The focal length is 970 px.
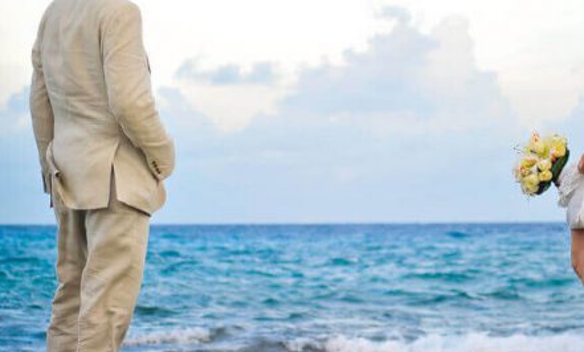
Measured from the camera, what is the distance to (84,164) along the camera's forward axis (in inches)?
157

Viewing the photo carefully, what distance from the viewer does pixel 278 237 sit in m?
51.1

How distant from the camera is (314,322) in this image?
633 inches

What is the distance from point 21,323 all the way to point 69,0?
1175cm

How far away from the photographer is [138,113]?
388 cm

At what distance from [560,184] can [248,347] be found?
9.15 m

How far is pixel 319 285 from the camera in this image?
22038mm

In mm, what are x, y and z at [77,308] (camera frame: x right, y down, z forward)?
(-910, 564, 4229)

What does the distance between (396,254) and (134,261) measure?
2761 cm

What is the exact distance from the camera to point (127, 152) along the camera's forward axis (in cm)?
405

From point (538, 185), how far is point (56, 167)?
7.51 ft

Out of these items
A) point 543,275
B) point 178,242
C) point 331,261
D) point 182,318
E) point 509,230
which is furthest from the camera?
point 509,230

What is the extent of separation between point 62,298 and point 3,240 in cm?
4327

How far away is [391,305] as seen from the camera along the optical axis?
1853 centimetres

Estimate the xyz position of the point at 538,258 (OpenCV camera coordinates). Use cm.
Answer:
(703, 237, 2752)

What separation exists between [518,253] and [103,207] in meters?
27.9

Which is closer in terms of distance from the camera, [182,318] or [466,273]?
[182,318]

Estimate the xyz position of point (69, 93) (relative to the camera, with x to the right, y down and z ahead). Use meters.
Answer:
(-0.91, -0.34, 4.04)

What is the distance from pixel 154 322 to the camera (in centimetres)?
1581

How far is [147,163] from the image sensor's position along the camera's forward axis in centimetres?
408

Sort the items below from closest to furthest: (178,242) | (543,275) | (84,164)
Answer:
(84,164)
(543,275)
(178,242)

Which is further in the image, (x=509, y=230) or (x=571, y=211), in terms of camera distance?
(x=509, y=230)

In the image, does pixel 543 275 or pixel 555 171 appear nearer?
pixel 555 171
